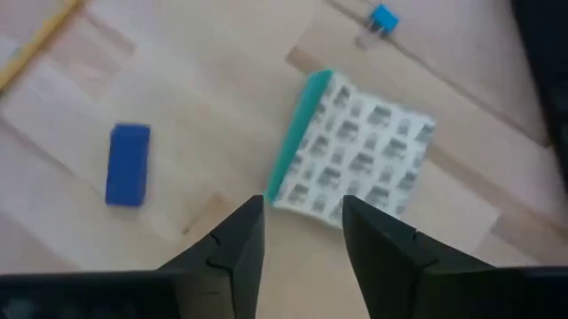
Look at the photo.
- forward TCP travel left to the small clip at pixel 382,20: 88mm.
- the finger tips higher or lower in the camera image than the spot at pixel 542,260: Higher.
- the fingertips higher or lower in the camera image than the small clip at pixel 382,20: Lower.
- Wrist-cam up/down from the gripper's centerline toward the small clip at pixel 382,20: Up.
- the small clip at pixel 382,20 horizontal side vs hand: Right.
